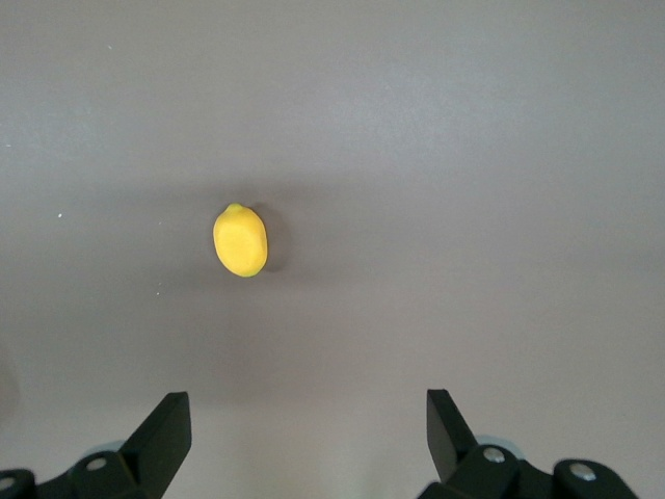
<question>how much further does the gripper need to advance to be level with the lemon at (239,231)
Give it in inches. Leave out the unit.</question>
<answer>12.3</answer>
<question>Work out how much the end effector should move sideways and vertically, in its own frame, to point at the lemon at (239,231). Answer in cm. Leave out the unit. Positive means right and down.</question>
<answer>(-9.8, -4.7)</answer>
